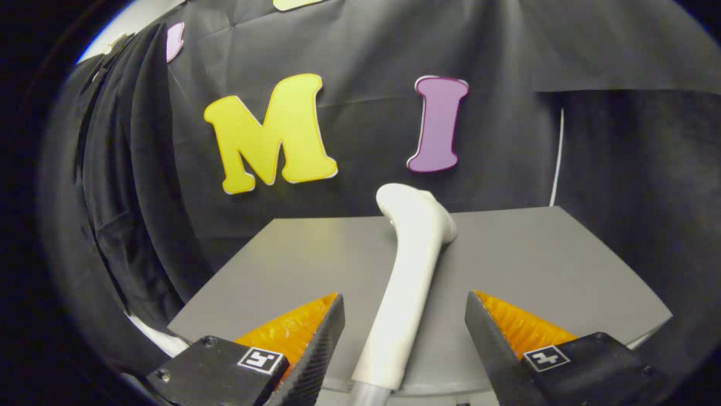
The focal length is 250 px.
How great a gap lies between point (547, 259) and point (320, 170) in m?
0.554

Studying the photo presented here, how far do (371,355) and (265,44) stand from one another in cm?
77.7

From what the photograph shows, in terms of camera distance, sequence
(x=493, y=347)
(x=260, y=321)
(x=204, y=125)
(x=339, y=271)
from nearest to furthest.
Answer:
1. (x=493, y=347)
2. (x=260, y=321)
3. (x=339, y=271)
4. (x=204, y=125)

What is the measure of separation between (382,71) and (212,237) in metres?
0.806

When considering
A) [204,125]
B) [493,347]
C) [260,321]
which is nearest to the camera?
[493,347]

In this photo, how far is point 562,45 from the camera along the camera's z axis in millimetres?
259

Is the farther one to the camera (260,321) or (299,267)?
(299,267)

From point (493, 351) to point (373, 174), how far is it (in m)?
0.569

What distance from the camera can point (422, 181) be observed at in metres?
0.622

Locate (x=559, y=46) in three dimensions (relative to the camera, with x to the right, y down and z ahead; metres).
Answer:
(0.377, -0.376, 0.270)

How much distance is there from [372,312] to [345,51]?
2.043 ft

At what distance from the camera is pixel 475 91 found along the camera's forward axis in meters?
0.501

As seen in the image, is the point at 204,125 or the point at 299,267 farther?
the point at 204,125

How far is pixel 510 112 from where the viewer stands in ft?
1.597

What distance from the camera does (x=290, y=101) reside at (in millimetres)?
568

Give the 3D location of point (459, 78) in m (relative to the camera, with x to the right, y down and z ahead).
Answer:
(0.225, -0.350, 0.495)

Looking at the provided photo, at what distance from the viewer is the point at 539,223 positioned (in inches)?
10.06

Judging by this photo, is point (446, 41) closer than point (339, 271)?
No

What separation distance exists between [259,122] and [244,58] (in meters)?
0.248

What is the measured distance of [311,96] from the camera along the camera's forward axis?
1.832ft

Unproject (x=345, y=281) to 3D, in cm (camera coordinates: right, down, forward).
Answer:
(-1.7, 8.6, 22.9)

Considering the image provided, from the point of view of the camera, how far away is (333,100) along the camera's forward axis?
21.97 inches

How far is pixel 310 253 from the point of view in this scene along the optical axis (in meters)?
0.288
